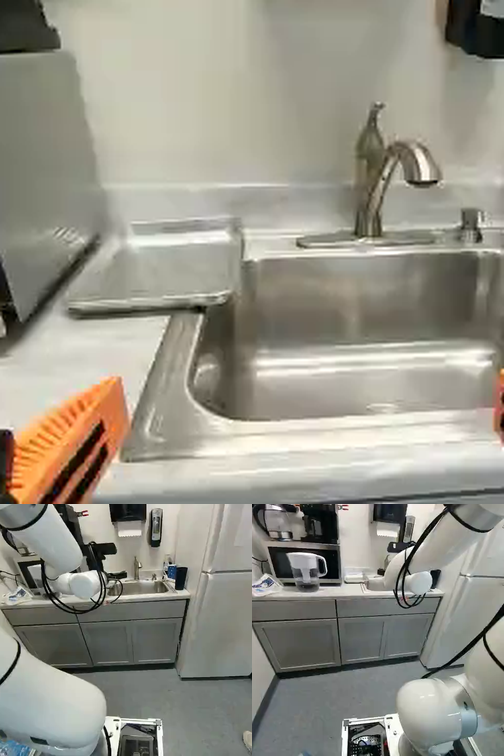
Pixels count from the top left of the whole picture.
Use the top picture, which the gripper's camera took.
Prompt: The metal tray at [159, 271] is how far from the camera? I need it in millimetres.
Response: Roughly 751 mm from the viewpoint.

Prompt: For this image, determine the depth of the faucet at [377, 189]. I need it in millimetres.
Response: The faucet at [377, 189] sits about 769 mm away.

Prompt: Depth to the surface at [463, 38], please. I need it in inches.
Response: 29.9 in.

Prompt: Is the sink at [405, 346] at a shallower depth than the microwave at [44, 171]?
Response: Nope

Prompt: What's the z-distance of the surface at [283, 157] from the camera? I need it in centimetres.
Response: 90.8 cm.

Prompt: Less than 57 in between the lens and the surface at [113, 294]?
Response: Yep

